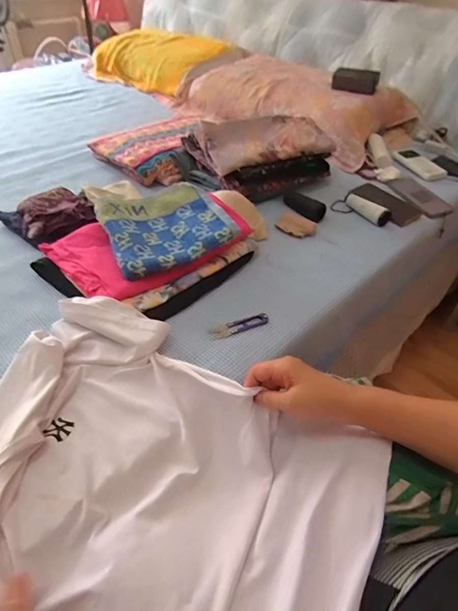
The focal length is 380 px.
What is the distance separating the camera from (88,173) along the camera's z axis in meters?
0.95

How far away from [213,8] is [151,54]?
35.7cm

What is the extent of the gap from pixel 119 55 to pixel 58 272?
1268 millimetres

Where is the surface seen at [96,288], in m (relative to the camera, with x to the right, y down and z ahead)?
(-0.206, -0.027, 0.589)

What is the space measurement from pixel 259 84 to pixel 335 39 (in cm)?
38.9

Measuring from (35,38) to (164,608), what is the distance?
2.88 meters

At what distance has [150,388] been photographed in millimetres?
500

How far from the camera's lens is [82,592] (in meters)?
0.34

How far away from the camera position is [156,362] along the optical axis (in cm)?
52.3

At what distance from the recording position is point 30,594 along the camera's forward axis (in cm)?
35.4

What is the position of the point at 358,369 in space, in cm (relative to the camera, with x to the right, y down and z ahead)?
(29.4, 14.6, 85.8)

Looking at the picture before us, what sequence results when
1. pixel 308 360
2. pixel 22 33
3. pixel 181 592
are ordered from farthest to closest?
pixel 22 33, pixel 308 360, pixel 181 592

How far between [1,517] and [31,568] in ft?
0.19

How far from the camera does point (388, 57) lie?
1.13 meters

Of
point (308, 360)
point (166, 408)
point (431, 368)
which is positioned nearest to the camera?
point (166, 408)

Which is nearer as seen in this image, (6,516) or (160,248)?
(6,516)

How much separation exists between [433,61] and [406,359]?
87.7 centimetres

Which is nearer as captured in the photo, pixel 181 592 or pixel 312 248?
pixel 181 592

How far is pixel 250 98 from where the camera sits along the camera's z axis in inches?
46.26

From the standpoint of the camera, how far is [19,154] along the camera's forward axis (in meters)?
1.00

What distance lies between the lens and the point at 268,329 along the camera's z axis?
0.61 m

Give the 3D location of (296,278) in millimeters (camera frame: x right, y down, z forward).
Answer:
(126, -51, 708)

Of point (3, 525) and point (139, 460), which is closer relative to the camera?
point (3, 525)
